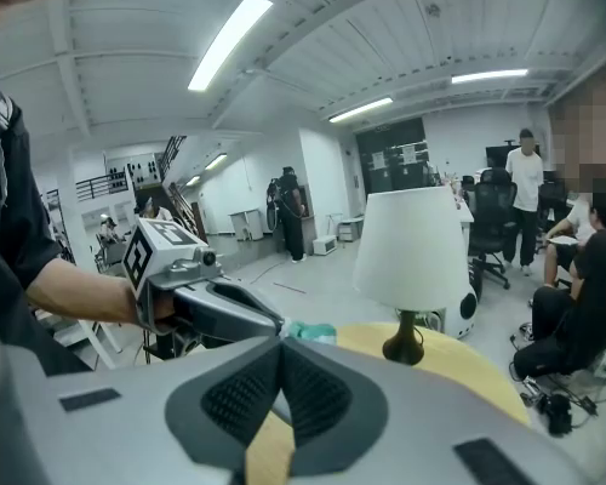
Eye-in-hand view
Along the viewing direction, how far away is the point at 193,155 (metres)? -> Its depth is about 4.14 metres.
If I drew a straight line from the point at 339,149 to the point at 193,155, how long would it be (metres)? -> I get 3.83 metres.
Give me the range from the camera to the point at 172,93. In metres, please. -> Close to 1.76 metres.
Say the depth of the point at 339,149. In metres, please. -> Its depth is about 4.26 metres.
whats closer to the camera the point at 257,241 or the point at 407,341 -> The point at 407,341 is closer.
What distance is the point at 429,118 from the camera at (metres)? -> Somewhere near 3.51 metres.
